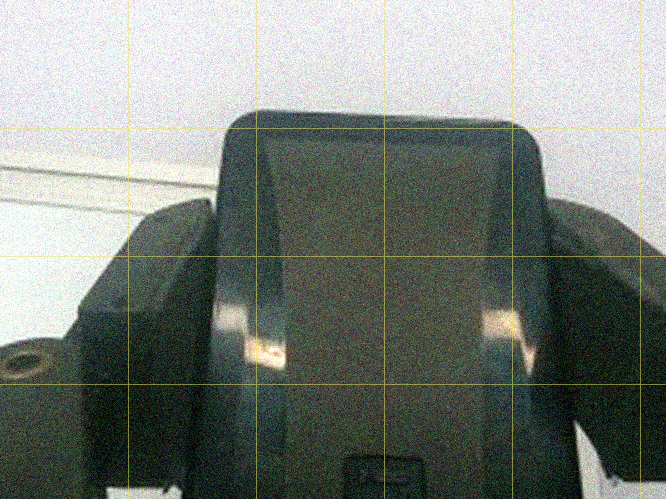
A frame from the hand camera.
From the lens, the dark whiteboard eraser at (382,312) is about 0.078 m away.
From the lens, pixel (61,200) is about 0.178 m away.
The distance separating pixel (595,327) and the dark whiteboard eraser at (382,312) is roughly 0.026 m.
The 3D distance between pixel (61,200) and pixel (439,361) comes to 0.139 m.
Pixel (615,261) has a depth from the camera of 0.075 m.
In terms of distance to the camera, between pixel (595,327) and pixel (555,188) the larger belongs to pixel (555,188).
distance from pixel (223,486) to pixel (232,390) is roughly 0.011 m
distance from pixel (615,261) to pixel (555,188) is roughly 0.123 m
